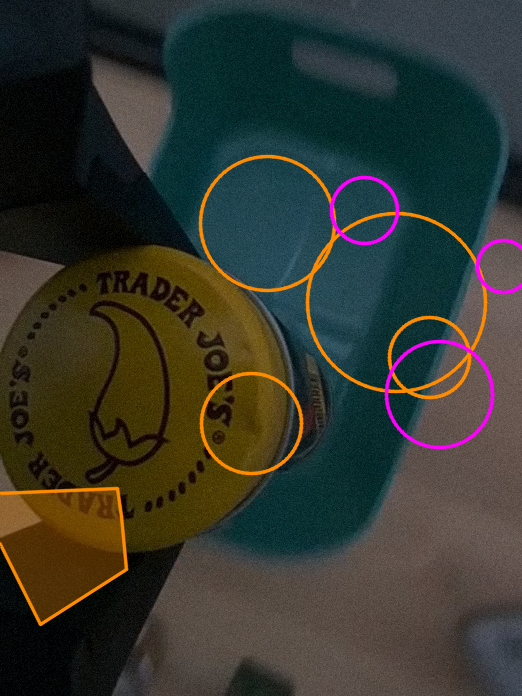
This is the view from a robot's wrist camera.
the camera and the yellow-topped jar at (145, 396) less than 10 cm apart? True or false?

true

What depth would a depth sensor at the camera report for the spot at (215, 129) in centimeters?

about 23.7 cm

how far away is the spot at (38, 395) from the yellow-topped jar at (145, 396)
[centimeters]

about 1.8 cm

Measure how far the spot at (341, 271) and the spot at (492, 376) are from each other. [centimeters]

about 9.6 cm

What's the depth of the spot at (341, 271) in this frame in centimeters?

about 25.2 cm

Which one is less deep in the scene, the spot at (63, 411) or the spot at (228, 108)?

the spot at (63, 411)

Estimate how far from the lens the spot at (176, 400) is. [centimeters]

about 6.7 cm

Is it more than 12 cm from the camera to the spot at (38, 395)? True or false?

false

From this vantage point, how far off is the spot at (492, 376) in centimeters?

about 24.7 cm

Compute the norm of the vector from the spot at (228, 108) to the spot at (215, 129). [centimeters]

about 1.4 cm

